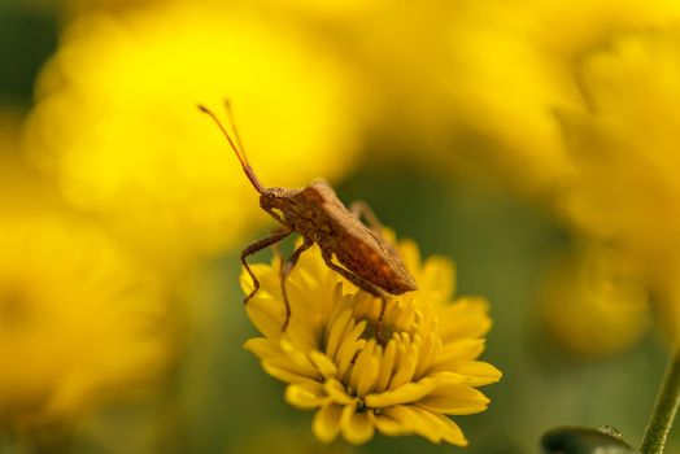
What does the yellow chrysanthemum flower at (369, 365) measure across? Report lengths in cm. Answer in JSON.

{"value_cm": 1.9}

